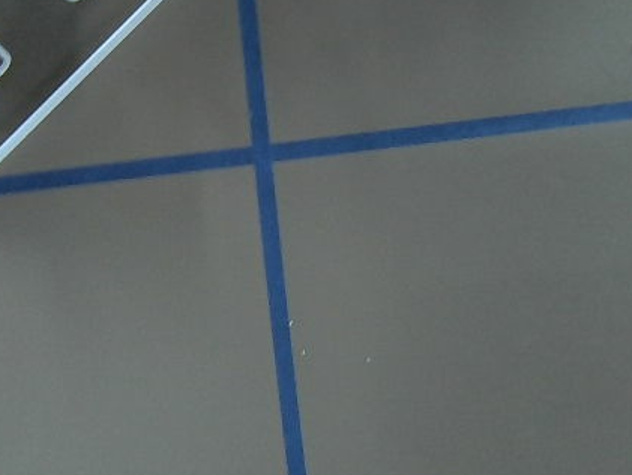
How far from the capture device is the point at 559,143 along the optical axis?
38.1cm

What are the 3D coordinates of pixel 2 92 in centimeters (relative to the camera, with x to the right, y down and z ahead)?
(-16.7, -7.7, 35.8)

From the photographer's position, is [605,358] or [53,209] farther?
[605,358]

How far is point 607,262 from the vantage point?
0.39 metres

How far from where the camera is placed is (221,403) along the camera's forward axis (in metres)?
0.37

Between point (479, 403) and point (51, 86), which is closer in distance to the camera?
point (51, 86)

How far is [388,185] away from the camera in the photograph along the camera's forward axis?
14.77 inches

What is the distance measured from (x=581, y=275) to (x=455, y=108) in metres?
0.11

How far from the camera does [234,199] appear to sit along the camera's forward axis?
14.55 inches

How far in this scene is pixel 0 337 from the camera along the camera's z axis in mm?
364

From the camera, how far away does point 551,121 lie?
380 millimetres

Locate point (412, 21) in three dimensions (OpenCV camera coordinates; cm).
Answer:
(5.1, -11.5, 37.2)

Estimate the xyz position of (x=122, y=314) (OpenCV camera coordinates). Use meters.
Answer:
(-0.103, 0.041, 0.368)

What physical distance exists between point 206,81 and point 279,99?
0.132 ft

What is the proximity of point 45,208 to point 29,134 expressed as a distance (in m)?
0.04

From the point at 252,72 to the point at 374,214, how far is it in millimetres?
99

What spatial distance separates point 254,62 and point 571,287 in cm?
20.7

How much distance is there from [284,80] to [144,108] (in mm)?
76

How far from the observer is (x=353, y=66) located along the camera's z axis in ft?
1.22

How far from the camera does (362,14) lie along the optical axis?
370 mm
